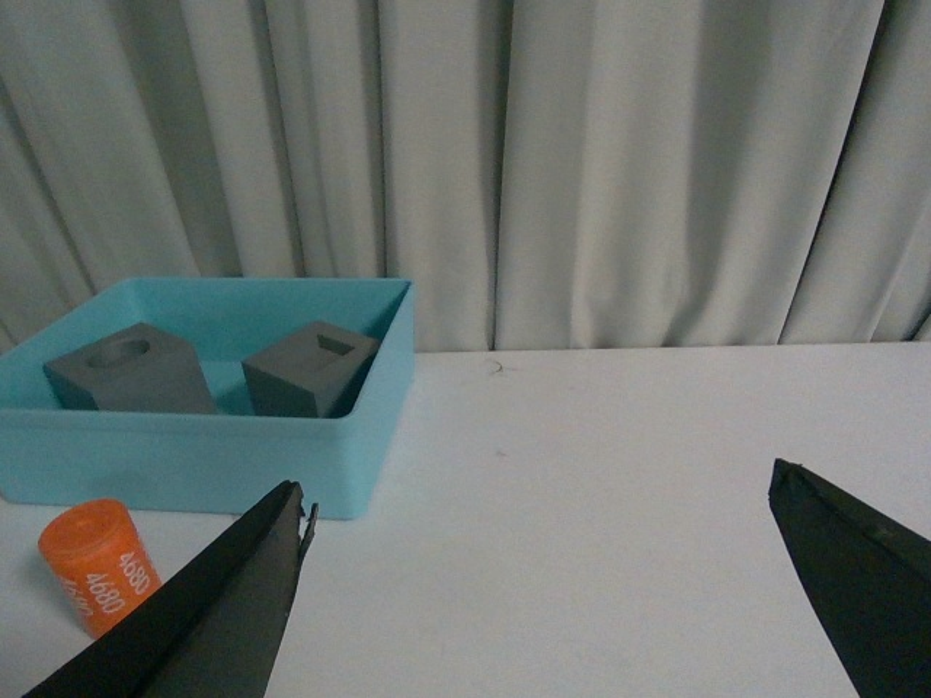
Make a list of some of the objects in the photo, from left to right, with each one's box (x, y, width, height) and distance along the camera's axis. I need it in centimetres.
1. orange cylindrical can: [39, 499, 122, 139]; 32.1 cm
2. gray block with hole: [44, 323, 173, 91]; 48.4 cm
3. gray block with hole: [243, 321, 137, 96]; 47.7 cm

